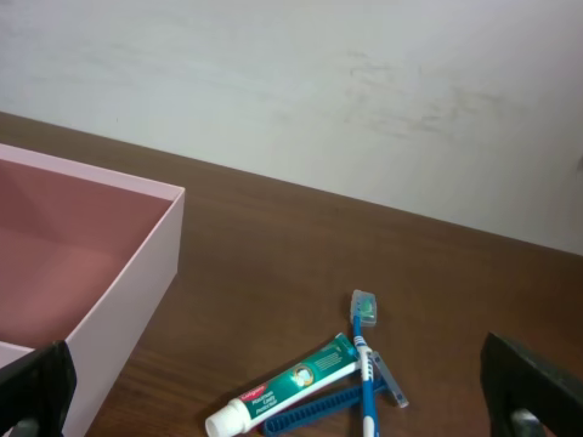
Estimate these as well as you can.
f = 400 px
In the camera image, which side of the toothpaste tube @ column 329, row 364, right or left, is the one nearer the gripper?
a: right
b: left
b: left
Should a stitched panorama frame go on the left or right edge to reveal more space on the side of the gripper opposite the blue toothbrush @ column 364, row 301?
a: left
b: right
a: left
